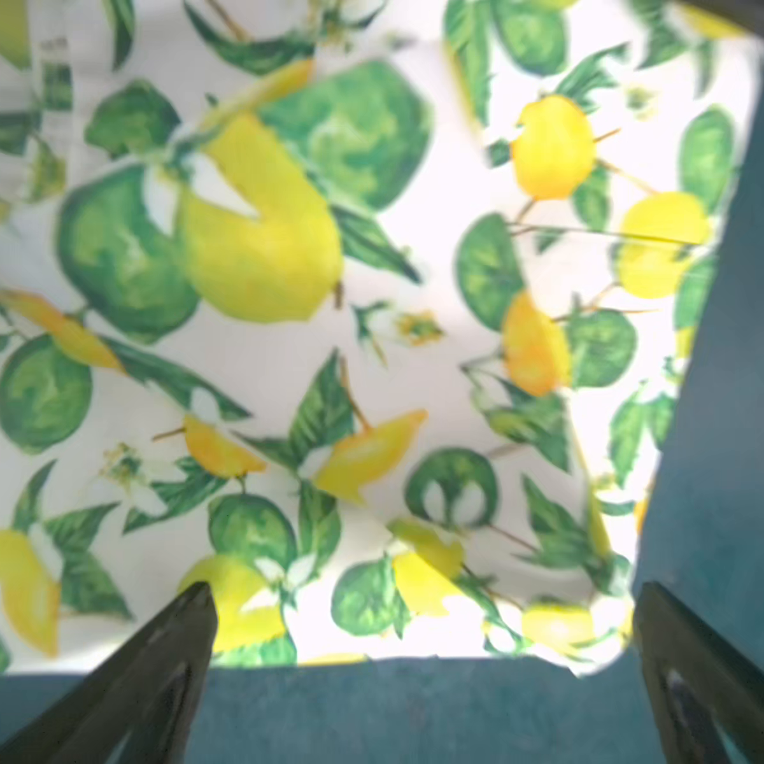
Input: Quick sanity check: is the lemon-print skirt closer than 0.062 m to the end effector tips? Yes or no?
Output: Yes.
